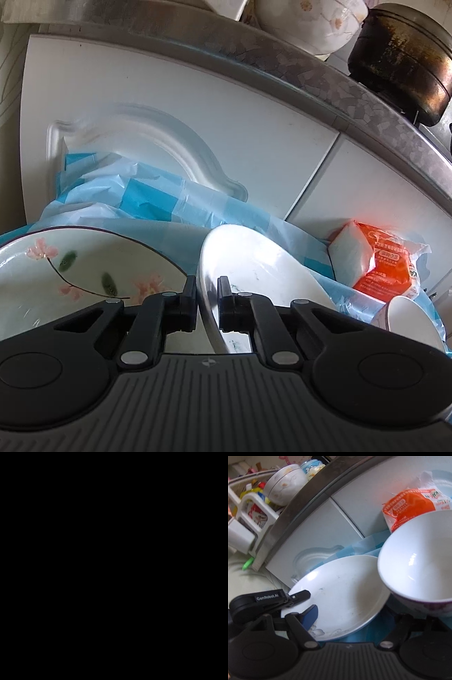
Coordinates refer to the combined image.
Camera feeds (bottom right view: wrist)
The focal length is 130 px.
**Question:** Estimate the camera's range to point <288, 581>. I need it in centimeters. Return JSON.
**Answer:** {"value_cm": 47.9}

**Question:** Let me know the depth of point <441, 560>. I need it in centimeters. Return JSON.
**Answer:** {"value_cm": 11.6}

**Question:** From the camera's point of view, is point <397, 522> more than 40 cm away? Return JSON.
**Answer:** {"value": false}

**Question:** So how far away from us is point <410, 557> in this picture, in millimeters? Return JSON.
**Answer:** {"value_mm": 132}

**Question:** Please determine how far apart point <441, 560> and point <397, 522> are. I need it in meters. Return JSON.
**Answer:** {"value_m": 0.092}

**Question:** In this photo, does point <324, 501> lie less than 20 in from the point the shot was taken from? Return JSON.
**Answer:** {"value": true}

